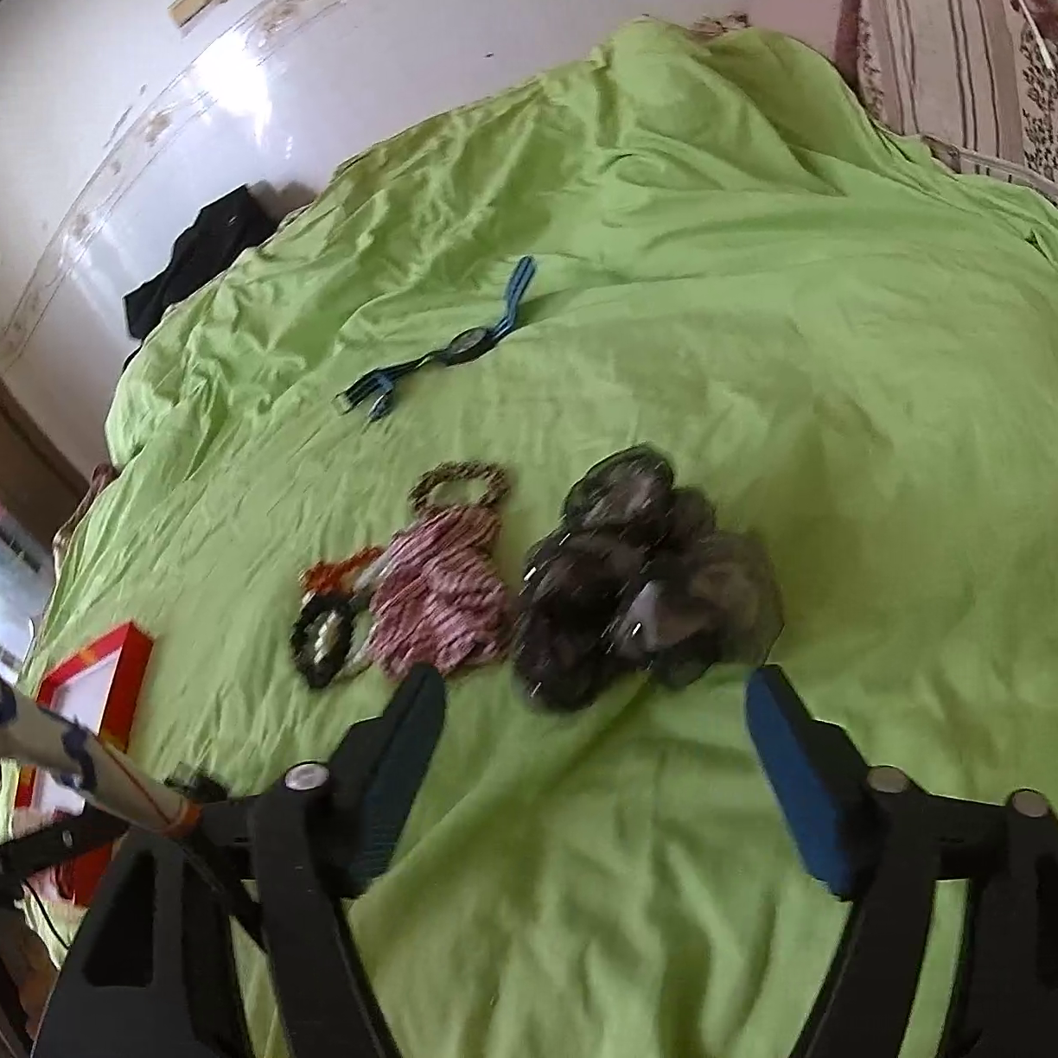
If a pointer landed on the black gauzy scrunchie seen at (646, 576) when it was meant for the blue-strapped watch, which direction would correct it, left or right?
Left
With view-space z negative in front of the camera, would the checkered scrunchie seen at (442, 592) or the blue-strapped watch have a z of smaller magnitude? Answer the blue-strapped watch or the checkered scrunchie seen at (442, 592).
The checkered scrunchie
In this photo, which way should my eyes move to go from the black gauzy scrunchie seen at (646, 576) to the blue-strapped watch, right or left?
Left
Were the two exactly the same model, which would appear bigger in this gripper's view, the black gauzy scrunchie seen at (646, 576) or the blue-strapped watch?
The black gauzy scrunchie
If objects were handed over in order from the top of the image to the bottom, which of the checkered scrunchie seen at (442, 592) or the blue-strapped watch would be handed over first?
The blue-strapped watch
